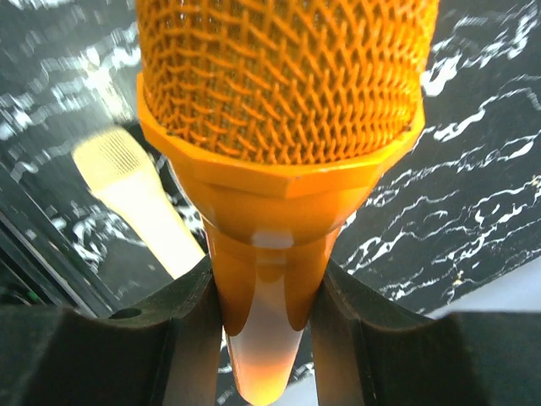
Estimate how far from the lens the surface at (131, 21) is. Use millimeters. Spell it out.
=> two hundred twenty-nine millimetres
How far back from the lens is the surface at (402, 190) (millimeters)? Spell it out.
=> three hundred twenty-three millimetres
Of the two, the surface at (136, 167) and the surface at (204, 281), which one is farther back?
=> the surface at (136, 167)
The surface at (481, 153) or the surface at (27, 53), farther from camera?
=> the surface at (481, 153)
